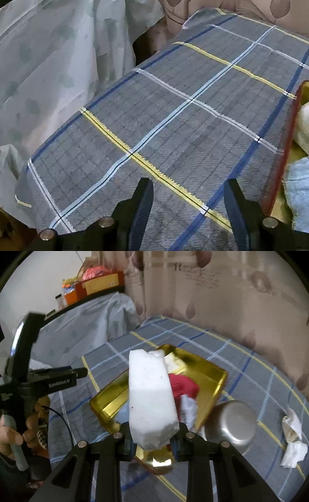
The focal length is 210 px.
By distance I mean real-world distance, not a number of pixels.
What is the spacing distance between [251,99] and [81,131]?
0.776 ft

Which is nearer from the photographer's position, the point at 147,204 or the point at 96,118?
the point at 147,204

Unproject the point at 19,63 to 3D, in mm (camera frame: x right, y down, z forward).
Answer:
(-417, -182, 504)

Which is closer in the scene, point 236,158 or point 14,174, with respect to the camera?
point 236,158

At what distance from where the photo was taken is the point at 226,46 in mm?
352

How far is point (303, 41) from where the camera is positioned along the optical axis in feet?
1.144

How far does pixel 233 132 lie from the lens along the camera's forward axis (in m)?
0.233

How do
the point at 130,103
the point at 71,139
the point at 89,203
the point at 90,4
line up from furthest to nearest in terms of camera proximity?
the point at 90,4
the point at 130,103
the point at 71,139
the point at 89,203

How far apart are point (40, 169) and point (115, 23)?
0.588 meters

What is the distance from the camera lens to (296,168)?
0.165m

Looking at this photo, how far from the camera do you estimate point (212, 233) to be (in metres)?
0.166

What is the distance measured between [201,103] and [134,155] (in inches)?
4.48

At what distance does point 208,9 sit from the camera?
462 millimetres

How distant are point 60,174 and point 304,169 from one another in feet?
0.887

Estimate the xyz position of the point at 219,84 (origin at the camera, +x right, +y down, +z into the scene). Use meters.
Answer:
(0.095, -0.060, 0.286)

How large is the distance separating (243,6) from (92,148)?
50.8 cm

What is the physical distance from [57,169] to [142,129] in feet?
0.390

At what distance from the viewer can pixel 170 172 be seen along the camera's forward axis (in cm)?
21.2

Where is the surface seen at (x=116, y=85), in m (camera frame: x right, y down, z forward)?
(-0.059, -0.060, 0.307)

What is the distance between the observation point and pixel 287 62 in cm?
30.8

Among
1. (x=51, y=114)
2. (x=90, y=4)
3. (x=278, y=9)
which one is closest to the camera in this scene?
(x=278, y=9)

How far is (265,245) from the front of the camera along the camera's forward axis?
2.39 inches

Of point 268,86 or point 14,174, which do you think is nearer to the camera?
point 268,86
